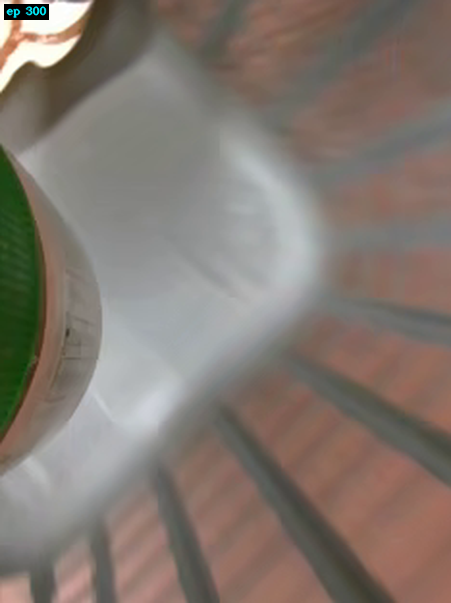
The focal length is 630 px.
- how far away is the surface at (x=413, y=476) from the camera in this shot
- Somewhere near 148 mm.
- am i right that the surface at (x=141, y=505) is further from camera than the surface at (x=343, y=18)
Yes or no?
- yes
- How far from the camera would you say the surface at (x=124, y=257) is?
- The depth is 256 mm.
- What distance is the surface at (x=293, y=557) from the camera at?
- Approximately 158 mm.
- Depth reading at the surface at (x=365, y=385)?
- I'd say 191 mm.
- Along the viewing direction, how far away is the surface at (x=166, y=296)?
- Estimated at 259 mm.
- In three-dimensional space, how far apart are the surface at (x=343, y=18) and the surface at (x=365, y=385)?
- The distance is about 107 mm.
